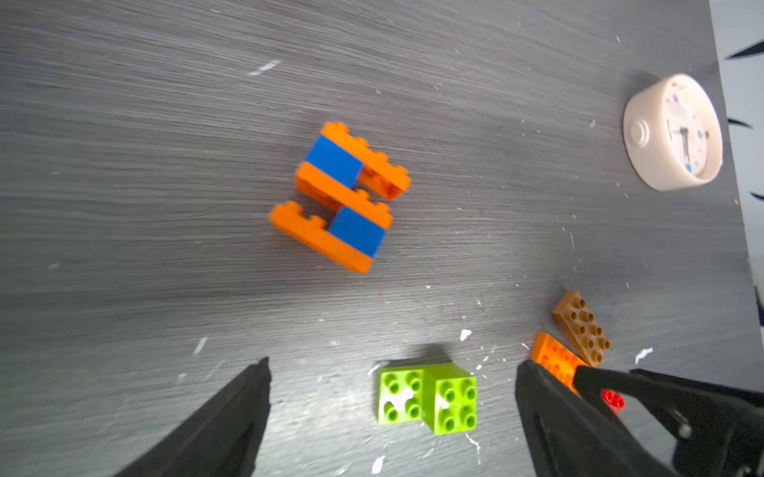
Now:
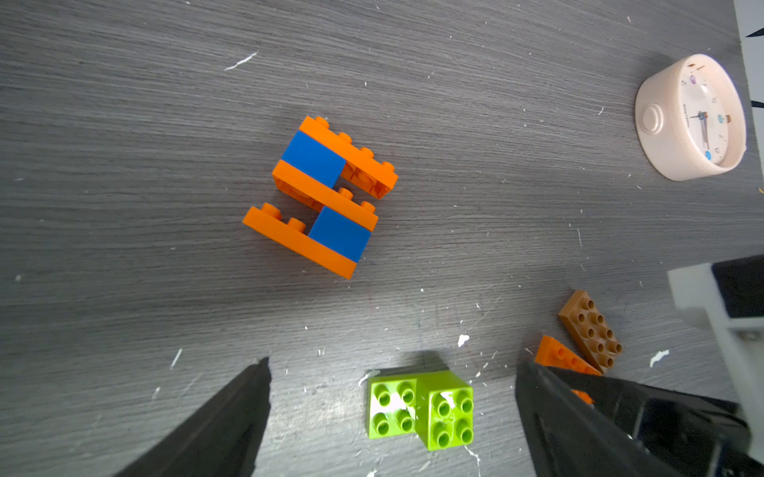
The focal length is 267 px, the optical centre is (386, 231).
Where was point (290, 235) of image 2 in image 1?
[312, 232]
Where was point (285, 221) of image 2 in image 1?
[307, 218]
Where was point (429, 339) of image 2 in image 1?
[434, 333]
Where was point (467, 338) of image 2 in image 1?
[469, 332]
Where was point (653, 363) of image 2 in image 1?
[638, 359]
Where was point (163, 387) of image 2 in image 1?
[187, 373]
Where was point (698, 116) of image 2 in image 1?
[680, 131]
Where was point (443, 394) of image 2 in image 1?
[449, 382]
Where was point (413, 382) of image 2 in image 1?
[420, 372]
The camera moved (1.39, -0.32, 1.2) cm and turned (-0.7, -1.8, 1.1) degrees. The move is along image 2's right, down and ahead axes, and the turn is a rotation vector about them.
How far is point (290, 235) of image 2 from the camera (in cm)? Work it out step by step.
In image 1: (312, 232)
Lens distortion: small
Without the rotation = (312, 232) rotated by (0.7, 1.8, -1.1) degrees = (321, 230)
Parallax in x = 321 - 290 = 31 px
Pixels from centre = 321 - 386 = -65 px
Depth = (focal length × move right - pixels from centre × move ahead) / parallax = (267 × 1.39 - (-65) × 1.2) / 31 = (371.13 - (-78)) / 31 = 449.13 / 31 = 14.5 cm
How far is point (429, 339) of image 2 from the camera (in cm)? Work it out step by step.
In image 1: (434, 333)
Lens distortion: small
Without the rotation = (434, 333) rotated by (0.7, 1.8, -1.1) degrees = (444, 329)
Parallax in x = 444 - 429 = 15 px
Pixels from centre = 444 - 386 = 58 px
Depth = (focal length × move right - pixels from centre × move ahead) / parallax = (267 × 1.39 - 58 × 1.2) / 15 = (371.13 - 69.6) / 15 = 301.53 / 15 = 20.1 cm
